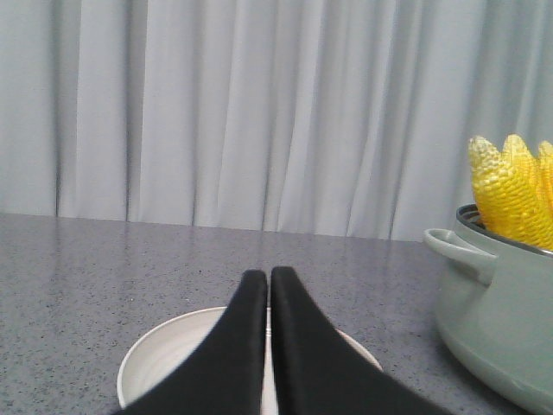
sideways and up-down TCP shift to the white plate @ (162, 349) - Left 3.2 inches, down 6.7 inches.
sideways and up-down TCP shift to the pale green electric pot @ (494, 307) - Right 6.9 inches, down 5.2 inches.
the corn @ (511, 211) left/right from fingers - Right 7.6 inches.
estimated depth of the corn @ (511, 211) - 13.2 inches.
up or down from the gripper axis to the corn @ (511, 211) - Down.
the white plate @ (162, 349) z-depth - 13.4 inches.
